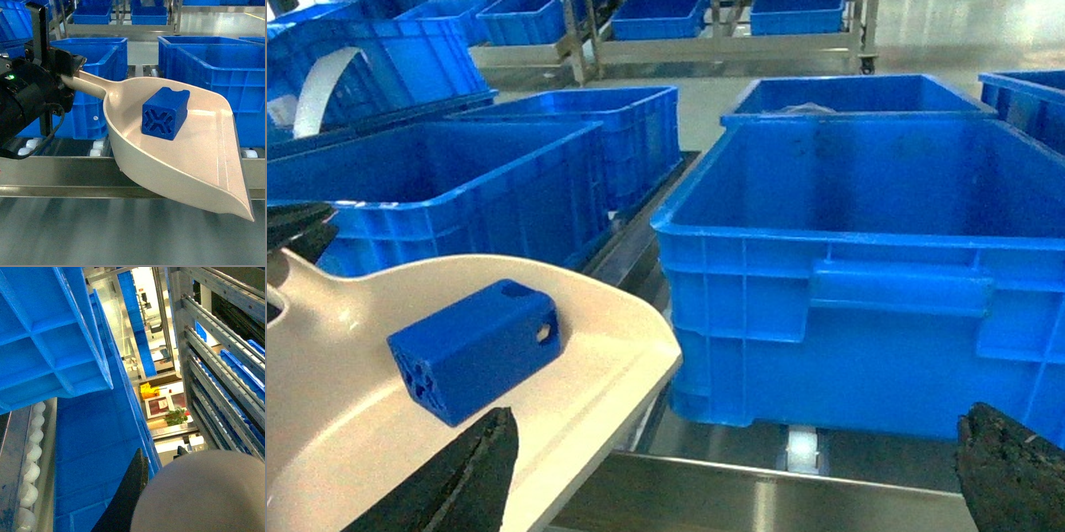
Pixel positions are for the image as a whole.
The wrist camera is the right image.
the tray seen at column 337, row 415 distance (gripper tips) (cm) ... 28
